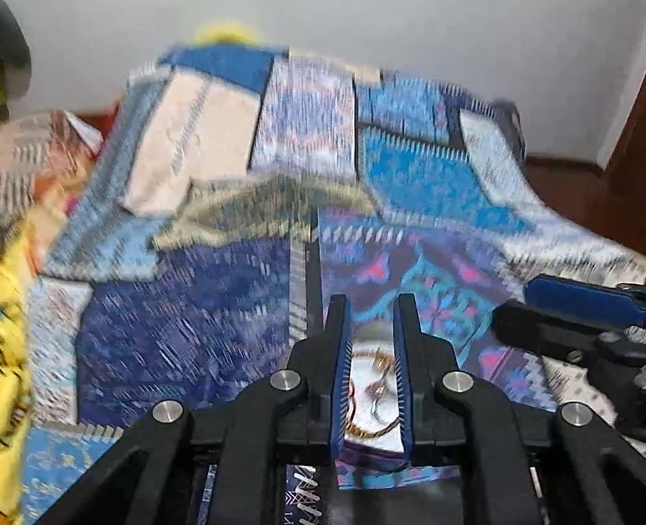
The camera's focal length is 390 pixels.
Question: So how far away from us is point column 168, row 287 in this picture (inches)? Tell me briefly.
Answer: Measured from the camera, point column 168, row 287 is 12.2 inches away.

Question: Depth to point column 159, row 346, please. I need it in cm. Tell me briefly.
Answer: From where the picture was taken, point column 159, row 346 is about 26.2 centimetres away.

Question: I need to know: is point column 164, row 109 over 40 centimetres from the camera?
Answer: Yes

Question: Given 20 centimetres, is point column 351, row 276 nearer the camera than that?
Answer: No

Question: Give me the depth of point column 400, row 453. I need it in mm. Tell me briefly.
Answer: The camera is separated from point column 400, row 453 by 201 millimetres.

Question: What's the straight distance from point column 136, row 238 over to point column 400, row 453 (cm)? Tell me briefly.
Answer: Point column 136, row 238 and point column 400, row 453 sit about 30.7 centimetres from each other.

